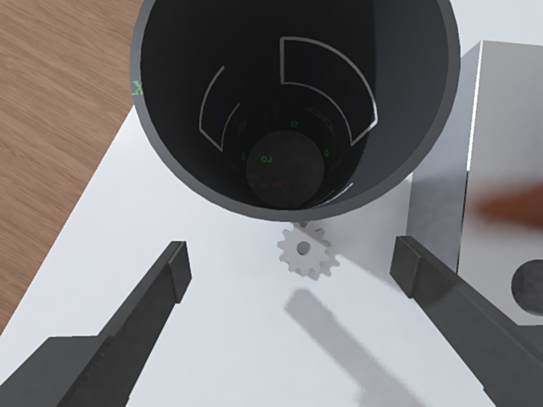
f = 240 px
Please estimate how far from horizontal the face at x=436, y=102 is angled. 90°.
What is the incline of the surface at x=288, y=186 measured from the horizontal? 0°.
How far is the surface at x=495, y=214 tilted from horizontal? 0°.
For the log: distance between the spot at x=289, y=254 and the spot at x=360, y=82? 11.5 centimetres.
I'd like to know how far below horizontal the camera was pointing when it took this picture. 86°.
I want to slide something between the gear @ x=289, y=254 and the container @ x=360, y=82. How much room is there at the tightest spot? 0.9 centimetres.
